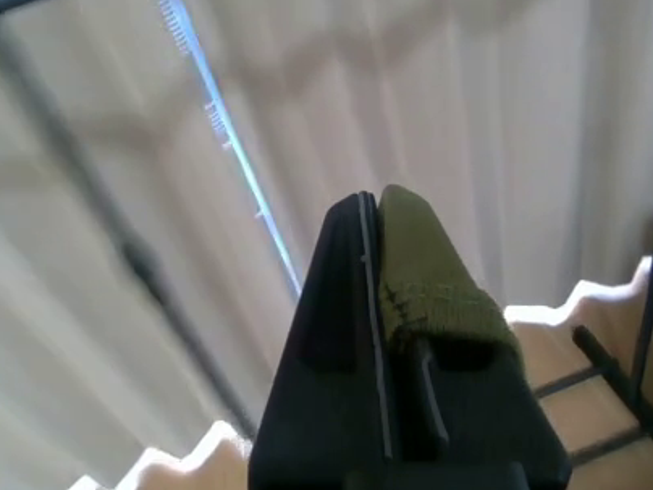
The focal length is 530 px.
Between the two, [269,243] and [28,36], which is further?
[269,243]

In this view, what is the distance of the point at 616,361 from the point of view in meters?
1.176

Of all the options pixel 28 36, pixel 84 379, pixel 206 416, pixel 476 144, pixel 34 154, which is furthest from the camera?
pixel 206 416

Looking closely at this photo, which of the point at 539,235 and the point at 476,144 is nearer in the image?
the point at 476,144

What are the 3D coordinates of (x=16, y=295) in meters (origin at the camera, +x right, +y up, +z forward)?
(-0.534, -0.086, 0.921)

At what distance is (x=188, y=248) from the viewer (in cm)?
95.9

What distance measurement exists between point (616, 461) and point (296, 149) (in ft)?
2.880

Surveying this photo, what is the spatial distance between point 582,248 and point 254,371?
0.797 meters

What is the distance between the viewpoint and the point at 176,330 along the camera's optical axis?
0.664 m

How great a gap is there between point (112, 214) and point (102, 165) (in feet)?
0.882

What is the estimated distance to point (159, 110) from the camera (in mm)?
786

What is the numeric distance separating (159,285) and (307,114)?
383 mm

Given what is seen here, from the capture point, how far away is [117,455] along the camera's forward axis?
1.261m

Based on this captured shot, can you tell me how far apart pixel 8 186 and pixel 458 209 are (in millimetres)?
765

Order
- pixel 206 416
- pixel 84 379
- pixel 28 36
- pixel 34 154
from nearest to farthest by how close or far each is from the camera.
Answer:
pixel 28 36 < pixel 34 154 < pixel 84 379 < pixel 206 416

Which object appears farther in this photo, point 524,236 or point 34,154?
point 524,236

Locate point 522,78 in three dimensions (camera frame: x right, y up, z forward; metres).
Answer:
(0.336, 0.287, 0.903)

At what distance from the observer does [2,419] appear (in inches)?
42.68

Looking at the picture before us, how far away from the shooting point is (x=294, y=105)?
839 mm

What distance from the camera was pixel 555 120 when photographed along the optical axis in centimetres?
95.5

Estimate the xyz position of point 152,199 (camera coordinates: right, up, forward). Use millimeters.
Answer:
(-286, 75, 873)

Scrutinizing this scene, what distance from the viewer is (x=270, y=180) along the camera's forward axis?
0.872 meters

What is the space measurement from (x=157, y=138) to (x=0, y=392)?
61.8 centimetres
